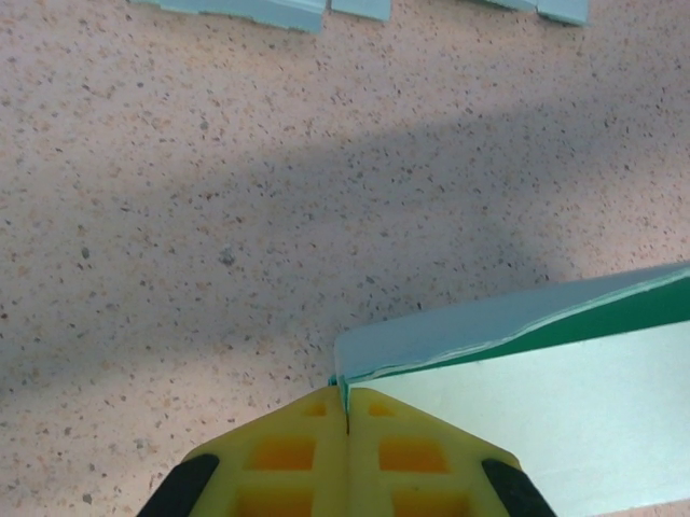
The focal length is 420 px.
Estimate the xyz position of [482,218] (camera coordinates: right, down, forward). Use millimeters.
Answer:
(78, -23, 239)

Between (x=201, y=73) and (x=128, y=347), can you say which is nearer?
(x=128, y=347)

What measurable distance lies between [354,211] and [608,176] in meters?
0.169

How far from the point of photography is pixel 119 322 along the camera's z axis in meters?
0.190

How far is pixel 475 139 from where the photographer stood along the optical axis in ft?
0.820

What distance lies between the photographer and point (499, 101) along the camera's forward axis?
26.0 cm

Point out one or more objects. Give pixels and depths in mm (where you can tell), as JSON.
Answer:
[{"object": "sheet", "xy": [248, 9]}, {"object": "box", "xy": [518, 372], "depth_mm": 99}]

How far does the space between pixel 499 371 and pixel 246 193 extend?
0.157 metres

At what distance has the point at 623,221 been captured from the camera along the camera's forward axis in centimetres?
25.8

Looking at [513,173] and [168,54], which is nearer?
[168,54]

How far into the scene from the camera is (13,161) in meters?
0.196

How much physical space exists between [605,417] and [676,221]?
0.746 ft

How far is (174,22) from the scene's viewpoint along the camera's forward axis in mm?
228

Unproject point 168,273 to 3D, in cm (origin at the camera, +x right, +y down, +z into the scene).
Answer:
(-8.4, 0.7, 19.9)

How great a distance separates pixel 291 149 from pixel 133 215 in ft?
0.283

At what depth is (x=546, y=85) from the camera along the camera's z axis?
10.64 inches

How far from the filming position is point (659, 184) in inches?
10.65

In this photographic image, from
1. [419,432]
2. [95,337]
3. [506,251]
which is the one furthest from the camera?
[506,251]
